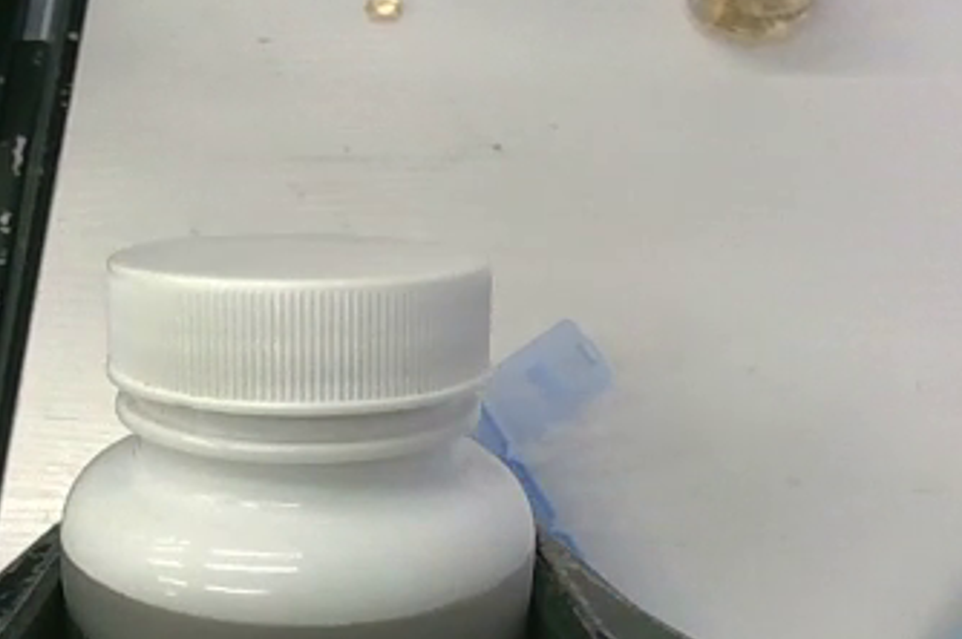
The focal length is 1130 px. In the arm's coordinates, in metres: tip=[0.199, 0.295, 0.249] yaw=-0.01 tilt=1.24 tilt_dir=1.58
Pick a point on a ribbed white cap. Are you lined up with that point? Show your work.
Ribbed white cap: pixel (231, 323)
Spot straight below the gripper: (302, 539)
Gap right in the picture ≈ -0.003 m
Gap up in the picture ≈ 0.005 m
Picture right, in the arm's axes = (cos(yaw), sin(yaw)) = (cos(-0.01), sin(-0.01)) = (1.000, -0.010)
Picture up, in the arm's axes = (-sin(yaw), cos(yaw)) = (0.010, 1.000)
Move = gap right * picture right + gap up * picture up = -0.003 * (1.000, -0.010) + 0.005 * (0.010, 1.000) = (-0.003, 0.005) m
Goal = tip + move = (0.199, 0.295) + (-0.003, 0.005) = (0.196, 0.300) m
Distance to move = sqrt((-0.003)^2 + 0.005^2) = 0.006 m
Lined up (within 0.02 m)? 0.006 < 0.02, so yes
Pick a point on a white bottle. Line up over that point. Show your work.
White bottle: pixel (300, 559)
Spot straight below the gripper: (302, 539)
Gap right in the picture ≈ 0.003 m
Gap up in the picture ≈ -0.014 m
Picture right, in the arm's axes = (cos(yaw), sin(yaw)) = (cos(-0.01), sin(-0.01)) = (1.000, -0.010)
Picture up, in the arm's axes = (-sin(yaw), cos(yaw)) = (0.010, 1.000)
Move = gap right * picture right + gap up * picture up = 0.003 * (1.000, -0.010) + (-0.014) * (0.010, 1.000) = (0.003, -0.014) m
Goal = tip + move = (0.199, 0.295) + (0.003, -0.014) = (0.202, 0.281) m
Distance to move = sqrt(0.003^2 + (-0.014)^2) = 0.014 m
Already lined up (within 0.02 m)? 0.014 < 0.02, so yes
